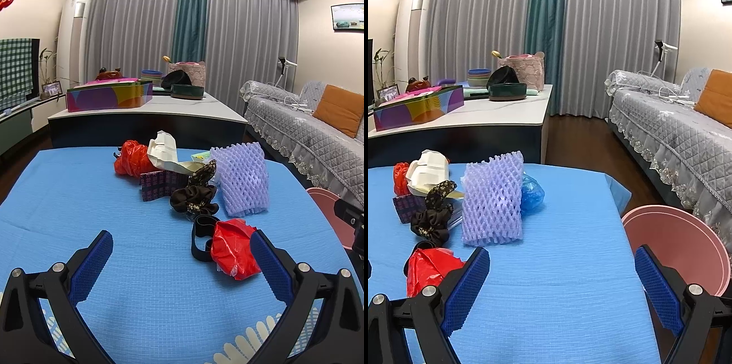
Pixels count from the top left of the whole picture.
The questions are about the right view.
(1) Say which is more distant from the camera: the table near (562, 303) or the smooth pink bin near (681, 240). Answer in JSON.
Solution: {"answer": "smooth pink bin"}
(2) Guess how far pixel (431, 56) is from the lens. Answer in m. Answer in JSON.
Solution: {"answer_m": 1.753}
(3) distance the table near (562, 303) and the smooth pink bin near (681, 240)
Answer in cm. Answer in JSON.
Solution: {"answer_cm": 35.7}
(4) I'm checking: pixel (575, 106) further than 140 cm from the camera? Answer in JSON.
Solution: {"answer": true}
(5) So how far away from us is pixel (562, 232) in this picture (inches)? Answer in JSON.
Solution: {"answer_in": 11.4}
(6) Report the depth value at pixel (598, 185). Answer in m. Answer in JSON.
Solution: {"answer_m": 0.403}
